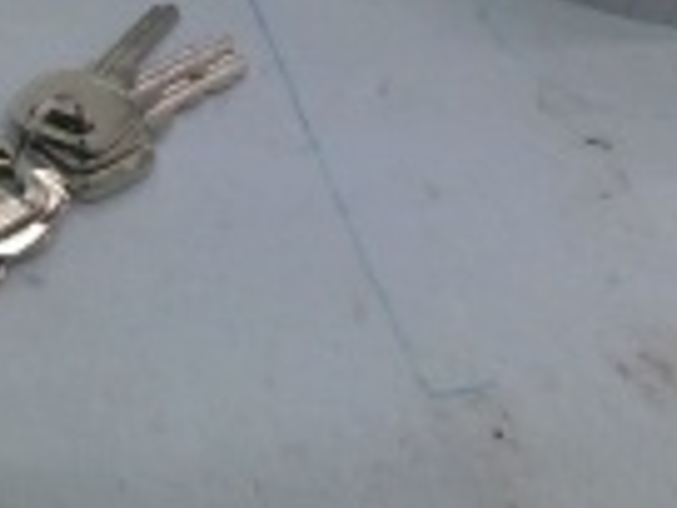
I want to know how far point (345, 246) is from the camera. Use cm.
21.0 centimetres.
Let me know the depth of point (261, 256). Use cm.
20.6 centimetres.
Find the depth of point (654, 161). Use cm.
23.5 centimetres.
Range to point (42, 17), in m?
0.235 metres.
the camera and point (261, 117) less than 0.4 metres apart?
Yes.
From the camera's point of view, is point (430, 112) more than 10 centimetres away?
Yes.
